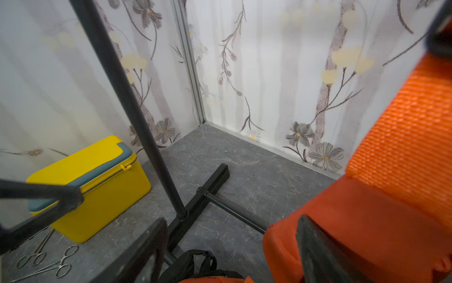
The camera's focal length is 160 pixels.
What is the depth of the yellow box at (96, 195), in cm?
42.4
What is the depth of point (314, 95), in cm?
47.2
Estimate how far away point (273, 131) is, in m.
0.63
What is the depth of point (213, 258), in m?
0.33
